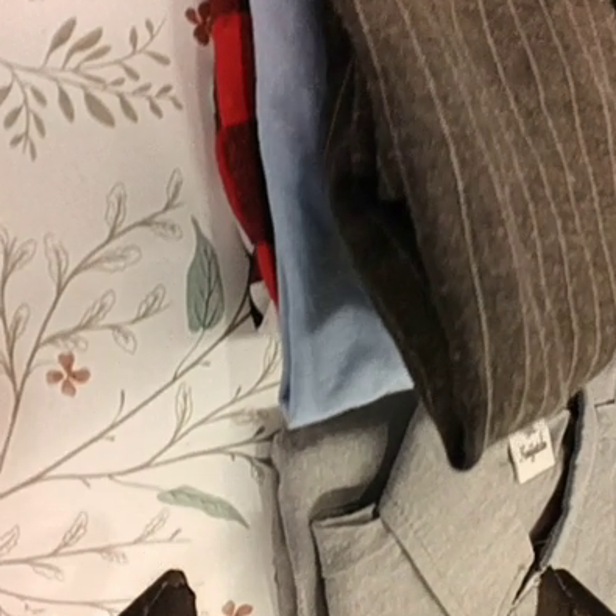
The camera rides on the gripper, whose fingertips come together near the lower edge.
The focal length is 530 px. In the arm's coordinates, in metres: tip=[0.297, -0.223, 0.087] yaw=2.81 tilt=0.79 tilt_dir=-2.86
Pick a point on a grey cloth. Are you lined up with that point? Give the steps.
Grey cloth: pixel (516, 166)
Spot straight below the gripper: (194, 486)
Gap right in the picture ≈ 0.052 m
Gap up in the picture ≈ 0.092 m
Picture right, in the arm's axes = (cos(yaw), sin(yaw)) = (cos(2.81), sin(2.81)) = (-0.946, 0.326)
Picture up, in the arm's axes = (-sin(yaw), cos(yaw)) = (-0.326, -0.946)
Move = gap right × picture right + gap up × picture up = 0.052 × (-0.946, 0.326) + 0.092 × (-0.326, -0.946) = (-0.079, -0.070) m
Target = tip + move = (0.297, -0.223) + (-0.079, -0.070) = (0.218, -0.293) m
Distance to move = √((-0.079)² + (-0.070)²) = 0.106 m
Lined up (within 0.02 m)? 0.106 ≥ 0.02, so no
